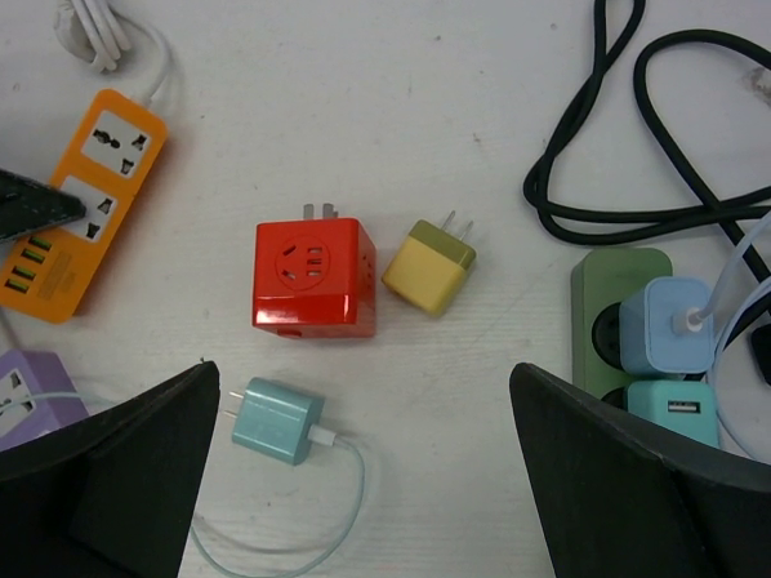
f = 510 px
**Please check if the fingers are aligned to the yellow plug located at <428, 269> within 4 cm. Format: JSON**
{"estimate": false}

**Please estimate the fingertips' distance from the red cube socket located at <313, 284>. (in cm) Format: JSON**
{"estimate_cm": 12.9}

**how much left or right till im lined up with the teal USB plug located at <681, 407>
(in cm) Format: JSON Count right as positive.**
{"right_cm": 13.3}

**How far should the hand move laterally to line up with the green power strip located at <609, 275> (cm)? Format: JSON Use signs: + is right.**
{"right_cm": 13.0}

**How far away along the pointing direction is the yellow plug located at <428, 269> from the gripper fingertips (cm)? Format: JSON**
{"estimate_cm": 12.6}

